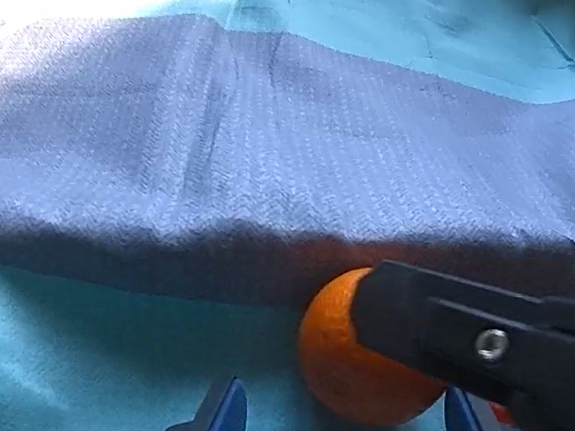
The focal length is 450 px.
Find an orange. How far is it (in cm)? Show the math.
Position in the image: (340, 365)
Endpoints: (316, 294), (400, 424)
Size in the image = sqrt((400 - 316)^2 + (424 - 294)^2) = 155 px
Real size ≈ 4.2 cm
Depth = focal length * real size / size in the image = 450 * 4.2 / 155 = 12.2 cm
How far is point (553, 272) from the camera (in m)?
0.156
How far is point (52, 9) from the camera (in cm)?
17.6
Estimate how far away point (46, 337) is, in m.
0.106
